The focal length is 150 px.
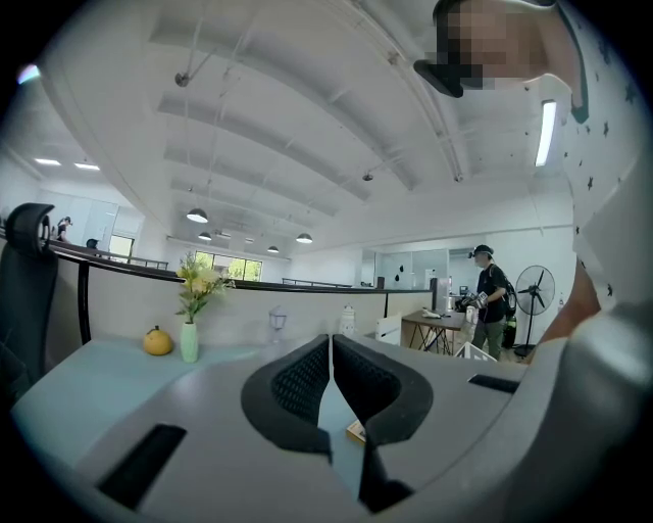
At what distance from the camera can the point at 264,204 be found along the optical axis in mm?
4818

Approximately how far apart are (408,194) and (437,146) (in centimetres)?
152.8

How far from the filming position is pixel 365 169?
3.255 metres

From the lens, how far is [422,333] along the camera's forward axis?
55.81 inches

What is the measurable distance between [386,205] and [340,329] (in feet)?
13.498

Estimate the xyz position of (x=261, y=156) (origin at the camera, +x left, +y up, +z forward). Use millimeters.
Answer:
(1490, 2315, 2957)

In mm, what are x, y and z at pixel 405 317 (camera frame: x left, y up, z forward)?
(-827, -618, 1483)

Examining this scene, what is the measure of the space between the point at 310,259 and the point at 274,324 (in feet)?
17.936

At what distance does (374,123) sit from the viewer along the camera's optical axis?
2043 millimetres

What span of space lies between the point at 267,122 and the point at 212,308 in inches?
126.95

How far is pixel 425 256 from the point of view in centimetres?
423.6

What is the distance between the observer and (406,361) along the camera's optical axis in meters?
0.508

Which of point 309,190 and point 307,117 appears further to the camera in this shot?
point 309,190

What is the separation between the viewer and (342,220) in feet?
17.061

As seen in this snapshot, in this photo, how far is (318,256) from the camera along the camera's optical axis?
19.064ft

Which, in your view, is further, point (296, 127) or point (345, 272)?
point (345, 272)

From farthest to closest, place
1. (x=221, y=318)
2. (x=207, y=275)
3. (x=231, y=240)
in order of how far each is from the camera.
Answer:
(x=231, y=240)
(x=221, y=318)
(x=207, y=275)
